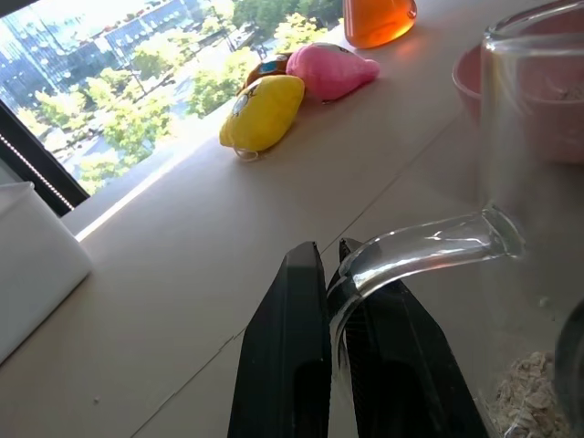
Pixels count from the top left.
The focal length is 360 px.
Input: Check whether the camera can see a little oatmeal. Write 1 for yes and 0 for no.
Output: 1
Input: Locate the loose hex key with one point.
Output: This photo doesn't show any loose hex key.
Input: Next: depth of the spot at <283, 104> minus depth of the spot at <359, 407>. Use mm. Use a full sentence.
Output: The front-to-back separation from the spot at <359, 407> back to the spot at <283, 104> is 297 millimeters.
